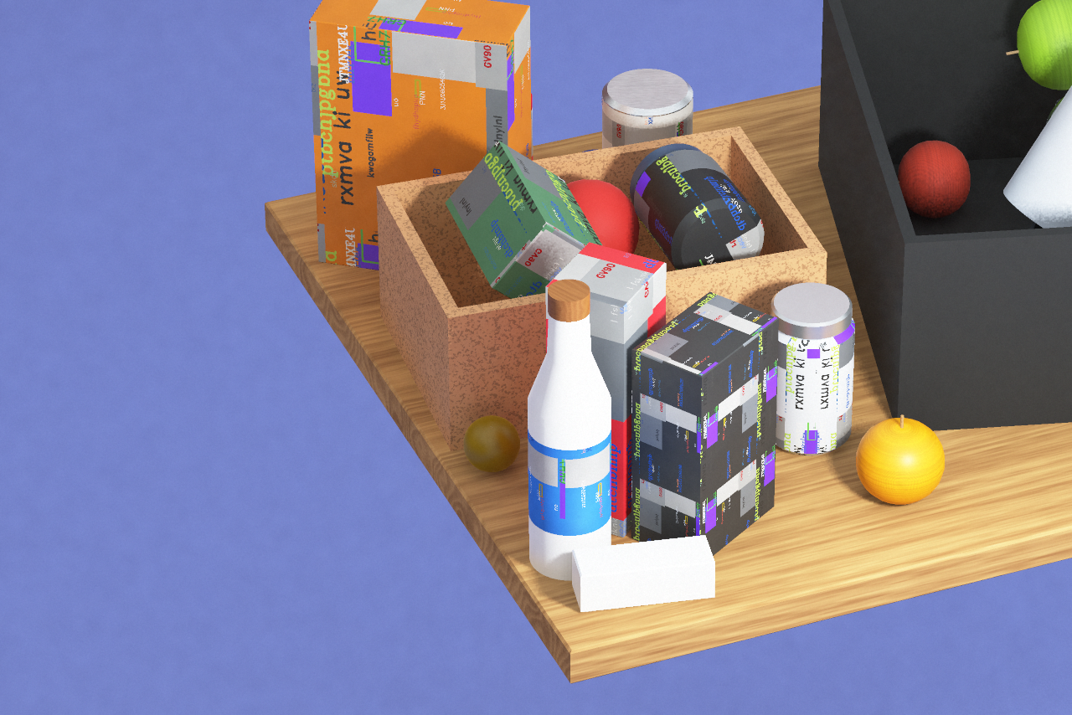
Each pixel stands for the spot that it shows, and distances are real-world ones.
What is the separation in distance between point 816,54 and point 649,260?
8.074 feet

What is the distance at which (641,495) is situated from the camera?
328.9 centimetres

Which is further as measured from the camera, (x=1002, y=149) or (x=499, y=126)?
(x=1002, y=149)

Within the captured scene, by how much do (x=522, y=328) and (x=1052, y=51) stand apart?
524mm

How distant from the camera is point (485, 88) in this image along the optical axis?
351.0 centimetres

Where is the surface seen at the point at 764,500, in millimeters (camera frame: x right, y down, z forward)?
(169, 106, 3333)

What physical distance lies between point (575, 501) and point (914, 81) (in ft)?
2.128

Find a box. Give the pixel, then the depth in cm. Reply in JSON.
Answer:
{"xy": [704, 424], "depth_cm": 322.1}

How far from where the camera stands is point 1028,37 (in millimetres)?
3603

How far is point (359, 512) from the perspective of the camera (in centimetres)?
485.3

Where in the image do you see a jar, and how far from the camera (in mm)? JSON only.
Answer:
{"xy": [693, 208], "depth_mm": 3419}

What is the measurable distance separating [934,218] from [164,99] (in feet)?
6.834

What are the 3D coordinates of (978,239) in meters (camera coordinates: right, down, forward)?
(0.328, -0.088, 3.342)

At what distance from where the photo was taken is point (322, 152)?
11.759ft

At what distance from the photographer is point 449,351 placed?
11.042ft

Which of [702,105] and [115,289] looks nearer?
[115,289]

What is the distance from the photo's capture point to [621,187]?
11.696 ft

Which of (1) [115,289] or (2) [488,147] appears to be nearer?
(2) [488,147]

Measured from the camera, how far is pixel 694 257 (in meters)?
3.432
